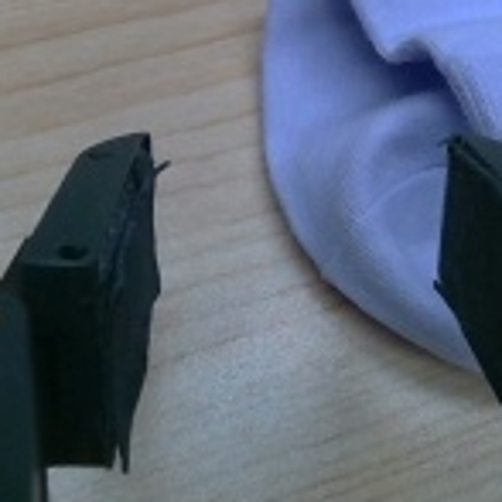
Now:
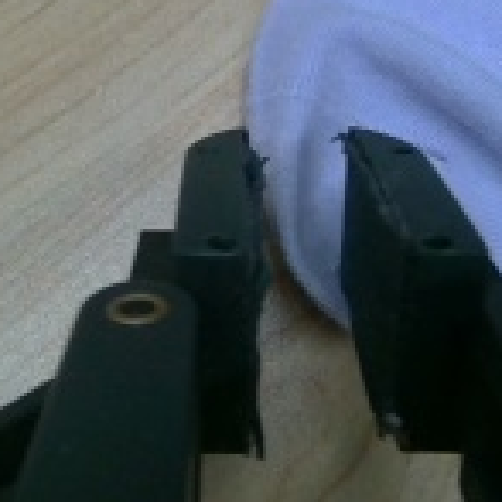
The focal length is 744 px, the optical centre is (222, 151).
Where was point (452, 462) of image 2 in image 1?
on the gripper
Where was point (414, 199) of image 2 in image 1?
on the gripper
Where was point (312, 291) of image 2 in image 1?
moved
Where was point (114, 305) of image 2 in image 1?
on the gripper
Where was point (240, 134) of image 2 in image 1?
on the gripper
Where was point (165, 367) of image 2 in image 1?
on the gripper
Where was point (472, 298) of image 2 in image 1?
on the gripper
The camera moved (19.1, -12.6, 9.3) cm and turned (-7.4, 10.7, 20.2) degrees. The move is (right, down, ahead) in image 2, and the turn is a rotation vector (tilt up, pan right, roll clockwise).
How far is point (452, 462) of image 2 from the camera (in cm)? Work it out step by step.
Same point in image 1: it moves with the camera, so can't triangulate
Depth ≈ 10.4 cm
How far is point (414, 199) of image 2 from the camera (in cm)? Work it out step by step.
Same point in image 1: it moves with the camera, so can't triangulate
Depth ≈ 7.9 cm
